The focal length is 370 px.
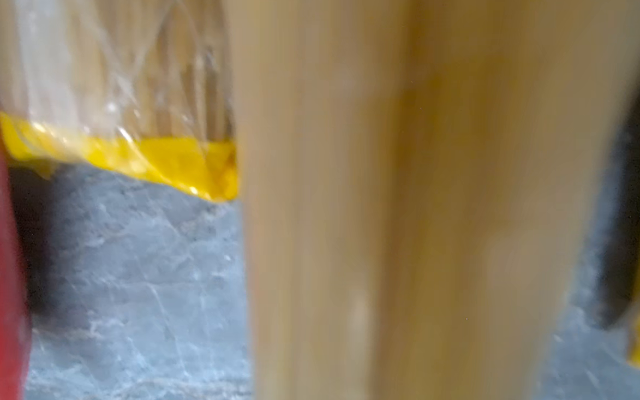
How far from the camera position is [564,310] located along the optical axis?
92 mm

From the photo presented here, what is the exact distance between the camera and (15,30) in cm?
8.0

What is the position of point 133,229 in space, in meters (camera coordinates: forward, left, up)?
(0.124, 0.060, -0.009)

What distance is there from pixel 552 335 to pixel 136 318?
5.33 inches

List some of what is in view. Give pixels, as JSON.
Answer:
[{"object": "red pasta bag", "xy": [396, 228]}]

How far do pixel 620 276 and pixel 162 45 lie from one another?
11.6cm

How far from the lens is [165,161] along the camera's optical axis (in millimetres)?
84

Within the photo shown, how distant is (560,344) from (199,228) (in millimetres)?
109

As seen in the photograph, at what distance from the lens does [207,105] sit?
0.275 ft

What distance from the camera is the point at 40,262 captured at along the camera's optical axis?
5.50 inches

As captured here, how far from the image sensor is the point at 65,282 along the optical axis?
140mm

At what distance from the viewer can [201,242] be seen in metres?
0.118

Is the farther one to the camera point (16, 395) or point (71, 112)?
point (16, 395)

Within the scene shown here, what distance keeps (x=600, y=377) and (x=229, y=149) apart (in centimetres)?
11.3

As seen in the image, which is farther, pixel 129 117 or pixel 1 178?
pixel 1 178

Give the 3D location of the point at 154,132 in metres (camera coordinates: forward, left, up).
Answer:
(0.082, 0.035, 0.013)

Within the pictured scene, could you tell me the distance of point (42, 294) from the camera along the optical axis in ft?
0.474

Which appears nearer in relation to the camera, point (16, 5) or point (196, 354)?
point (16, 5)
